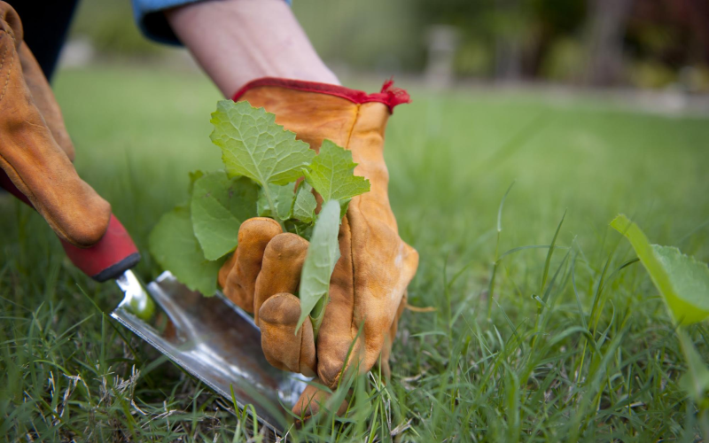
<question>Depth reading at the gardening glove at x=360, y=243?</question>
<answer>0.31 m</answer>
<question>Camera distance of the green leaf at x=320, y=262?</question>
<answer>0.26 m</answer>
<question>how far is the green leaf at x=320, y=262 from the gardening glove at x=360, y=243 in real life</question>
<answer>0.06 m</answer>
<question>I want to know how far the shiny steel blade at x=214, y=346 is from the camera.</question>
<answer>0.34 m</answer>
